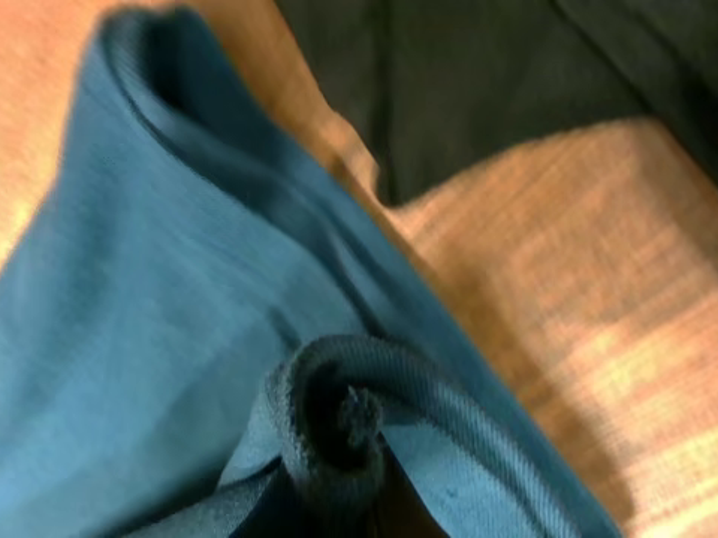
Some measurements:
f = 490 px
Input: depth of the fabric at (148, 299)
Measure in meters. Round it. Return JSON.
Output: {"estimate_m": 0.16}
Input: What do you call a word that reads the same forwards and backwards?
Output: a palindrome
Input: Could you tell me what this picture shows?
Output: A close, slightly blurry view shows rumpled blue cloth with a bunched-up ribbed edge, next to a dark cloth on a wood-grain surface.
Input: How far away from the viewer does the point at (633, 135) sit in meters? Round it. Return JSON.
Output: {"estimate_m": 0.10}
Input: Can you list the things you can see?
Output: Blue fabric, a piece of dark fabric, and a wooden surface beneath them.
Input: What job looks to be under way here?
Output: handling or folding cloth
